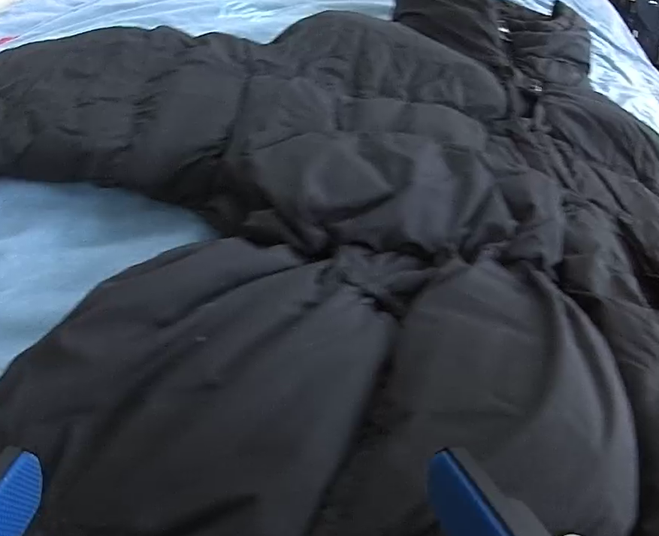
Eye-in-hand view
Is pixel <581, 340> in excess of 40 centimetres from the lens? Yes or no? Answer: no
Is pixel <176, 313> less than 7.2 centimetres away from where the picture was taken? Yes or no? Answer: no
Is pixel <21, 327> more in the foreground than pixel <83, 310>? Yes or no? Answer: no
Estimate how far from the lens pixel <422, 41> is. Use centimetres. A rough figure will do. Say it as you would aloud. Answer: forty centimetres
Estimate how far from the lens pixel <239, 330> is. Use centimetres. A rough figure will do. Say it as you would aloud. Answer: sixteen centimetres
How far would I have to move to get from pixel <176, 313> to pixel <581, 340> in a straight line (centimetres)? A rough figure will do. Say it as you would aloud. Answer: seventeen centimetres
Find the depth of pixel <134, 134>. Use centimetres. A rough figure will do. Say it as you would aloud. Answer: twenty-seven centimetres
